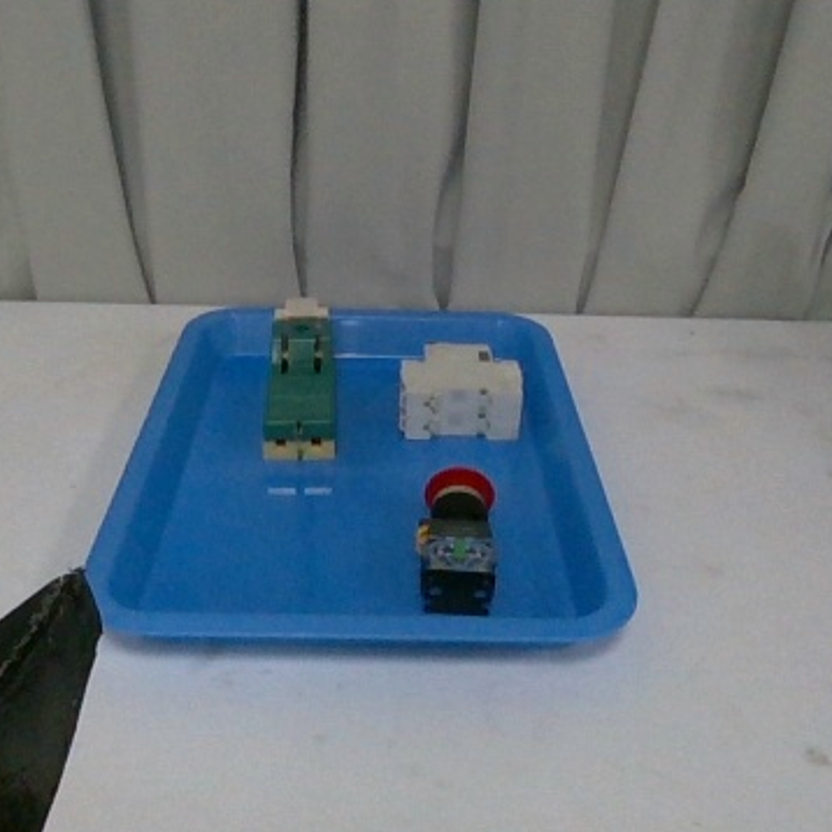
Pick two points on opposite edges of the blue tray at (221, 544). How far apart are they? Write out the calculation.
Physical span ≈ 25.8 cm
Opposite edges: (123, 473), (597, 480)
Apparent span = √((597 - 123)² + (480 - 473)²) = 474 px
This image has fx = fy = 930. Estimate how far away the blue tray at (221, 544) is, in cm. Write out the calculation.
Distance = focal length · physical span / apparent span = 930 · 25.8 / 474 = 50.6 cm
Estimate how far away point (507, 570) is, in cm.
49.2
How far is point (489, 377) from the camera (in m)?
0.586
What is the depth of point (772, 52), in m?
0.653
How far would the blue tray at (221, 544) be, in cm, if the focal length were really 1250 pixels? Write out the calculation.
Distance = focal length · physical span / apparent span = 1250 · 25.8 / 474 = 68.0 cm
